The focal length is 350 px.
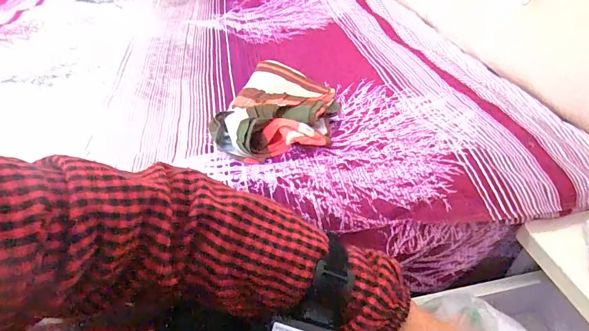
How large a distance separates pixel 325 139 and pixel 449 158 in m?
0.161

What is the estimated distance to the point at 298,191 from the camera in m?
0.424

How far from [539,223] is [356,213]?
0.225 metres

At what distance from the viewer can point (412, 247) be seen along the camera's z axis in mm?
427

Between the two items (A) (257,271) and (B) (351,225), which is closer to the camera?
(A) (257,271)

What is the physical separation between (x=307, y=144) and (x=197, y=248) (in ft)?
0.779

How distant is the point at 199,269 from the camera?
10.81 inches

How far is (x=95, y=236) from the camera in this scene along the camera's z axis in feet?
0.703

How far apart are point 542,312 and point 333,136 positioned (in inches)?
14.78

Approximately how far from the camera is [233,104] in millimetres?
528

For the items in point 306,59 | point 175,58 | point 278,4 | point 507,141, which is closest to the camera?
point 507,141

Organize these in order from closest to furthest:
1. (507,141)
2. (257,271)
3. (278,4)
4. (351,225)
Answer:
(257,271) → (351,225) → (507,141) → (278,4)

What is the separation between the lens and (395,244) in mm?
420

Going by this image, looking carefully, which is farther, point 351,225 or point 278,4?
point 278,4

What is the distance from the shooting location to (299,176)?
440mm

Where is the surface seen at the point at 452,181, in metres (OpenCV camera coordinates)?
(0.193, 0.019, 0.438)

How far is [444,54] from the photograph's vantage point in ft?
2.268

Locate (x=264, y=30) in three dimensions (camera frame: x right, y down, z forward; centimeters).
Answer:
(-7.3, -32.7, 85.1)

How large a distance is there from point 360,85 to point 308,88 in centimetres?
10.9

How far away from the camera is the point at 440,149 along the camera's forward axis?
46.7 cm

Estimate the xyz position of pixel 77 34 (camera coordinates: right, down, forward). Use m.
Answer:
(-0.573, -0.345, 0.916)

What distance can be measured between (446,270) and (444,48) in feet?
1.471

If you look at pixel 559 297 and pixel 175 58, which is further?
pixel 175 58
